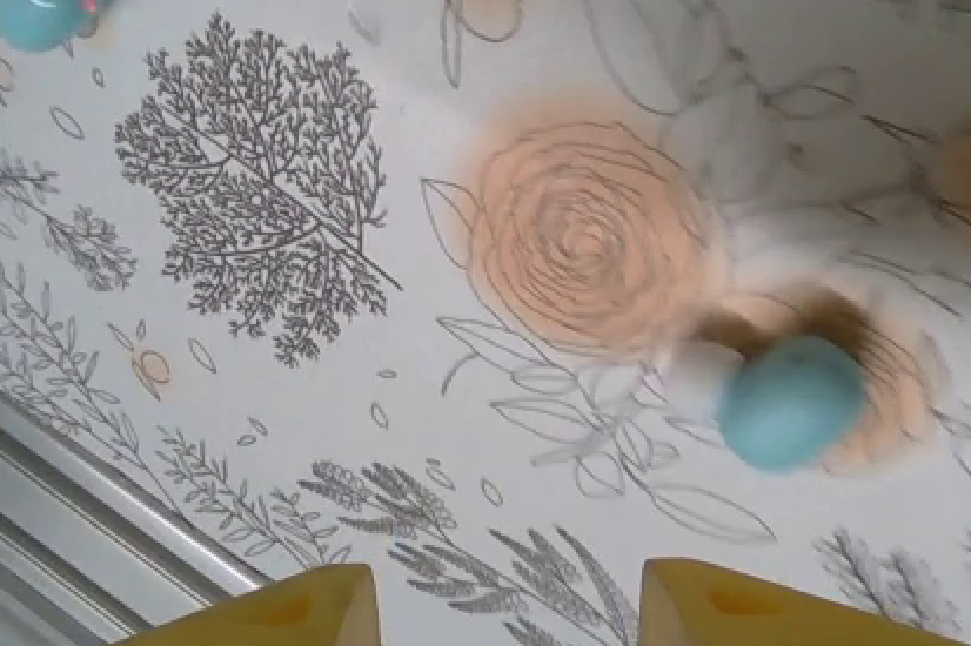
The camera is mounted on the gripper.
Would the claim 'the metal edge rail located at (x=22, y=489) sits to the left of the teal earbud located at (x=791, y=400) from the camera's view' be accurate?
yes
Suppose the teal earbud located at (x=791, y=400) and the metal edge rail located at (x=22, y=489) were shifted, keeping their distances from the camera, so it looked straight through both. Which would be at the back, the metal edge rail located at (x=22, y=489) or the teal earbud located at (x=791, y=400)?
the metal edge rail
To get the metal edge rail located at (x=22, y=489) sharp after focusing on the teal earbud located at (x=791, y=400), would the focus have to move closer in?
no
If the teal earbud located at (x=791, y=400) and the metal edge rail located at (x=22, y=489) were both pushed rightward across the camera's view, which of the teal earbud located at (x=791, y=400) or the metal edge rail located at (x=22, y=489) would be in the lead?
the teal earbud
